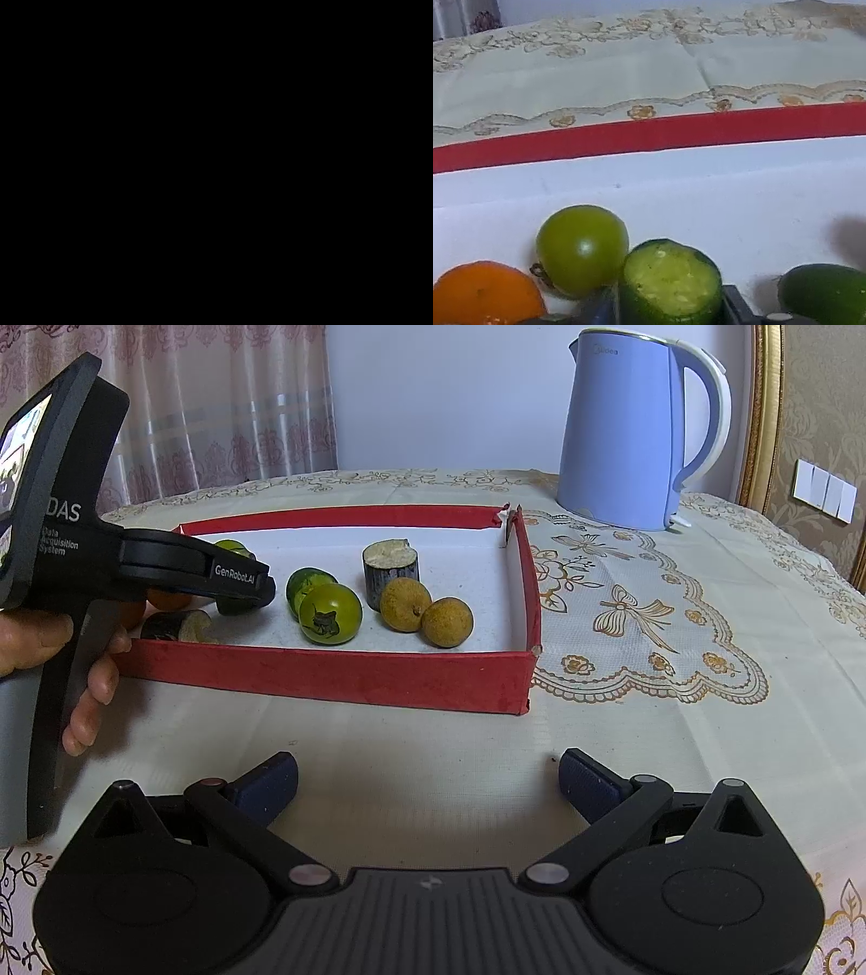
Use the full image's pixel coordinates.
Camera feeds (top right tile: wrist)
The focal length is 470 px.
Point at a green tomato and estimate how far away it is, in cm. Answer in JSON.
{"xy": [582, 249], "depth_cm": 16.3}
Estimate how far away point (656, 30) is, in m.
0.458
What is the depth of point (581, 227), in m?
0.166
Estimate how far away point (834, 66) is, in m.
0.373
